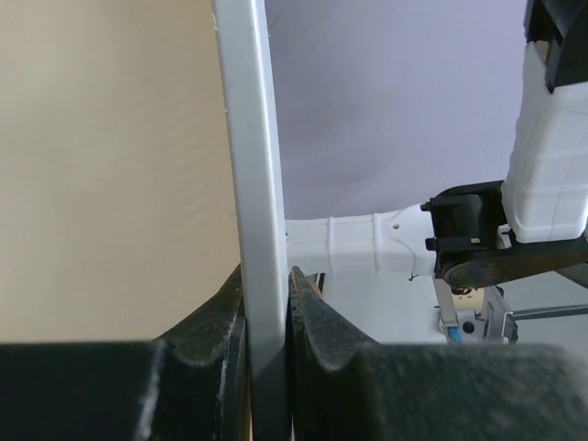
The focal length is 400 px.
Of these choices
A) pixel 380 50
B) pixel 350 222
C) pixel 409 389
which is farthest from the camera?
pixel 380 50

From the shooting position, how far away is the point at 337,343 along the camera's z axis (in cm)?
7.7

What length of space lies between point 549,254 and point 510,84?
0.33 meters

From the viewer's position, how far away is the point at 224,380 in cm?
6.1

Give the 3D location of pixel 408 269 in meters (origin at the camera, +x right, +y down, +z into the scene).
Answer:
(0.119, 0.051, 0.418)

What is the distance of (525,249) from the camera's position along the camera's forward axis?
1.230 ft

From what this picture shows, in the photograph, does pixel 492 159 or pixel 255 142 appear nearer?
pixel 255 142

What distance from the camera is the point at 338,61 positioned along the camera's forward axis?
0.60 m

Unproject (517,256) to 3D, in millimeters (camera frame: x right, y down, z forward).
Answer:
(207, 34, 374)

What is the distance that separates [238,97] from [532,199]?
323 mm

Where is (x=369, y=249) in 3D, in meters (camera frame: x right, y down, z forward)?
(0.080, 0.031, 0.426)

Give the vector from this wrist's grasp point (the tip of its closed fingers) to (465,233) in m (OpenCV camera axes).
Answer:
(0.178, -0.007, 0.252)

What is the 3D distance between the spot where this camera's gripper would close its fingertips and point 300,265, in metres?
0.30

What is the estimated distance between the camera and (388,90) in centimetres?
62.1

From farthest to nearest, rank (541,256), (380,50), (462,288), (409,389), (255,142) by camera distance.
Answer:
(380,50) → (462,288) → (541,256) → (255,142) → (409,389)

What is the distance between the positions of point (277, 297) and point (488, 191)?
0.38m

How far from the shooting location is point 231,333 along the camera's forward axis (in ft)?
0.27

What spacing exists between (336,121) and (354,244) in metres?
0.30

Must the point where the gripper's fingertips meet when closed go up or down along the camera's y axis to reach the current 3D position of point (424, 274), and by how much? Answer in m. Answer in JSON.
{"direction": "down", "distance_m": 0.035}

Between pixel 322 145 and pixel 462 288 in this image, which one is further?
pixel 322 145

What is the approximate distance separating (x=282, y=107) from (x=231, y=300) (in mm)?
594

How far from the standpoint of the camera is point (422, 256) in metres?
0.41

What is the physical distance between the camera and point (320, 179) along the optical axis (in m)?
0.74

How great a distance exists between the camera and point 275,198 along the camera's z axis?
0.10 metres

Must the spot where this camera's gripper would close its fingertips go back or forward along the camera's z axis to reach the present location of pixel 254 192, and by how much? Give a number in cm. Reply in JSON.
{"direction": "back", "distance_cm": 5.5}

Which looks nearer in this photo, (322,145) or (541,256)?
(541,256)
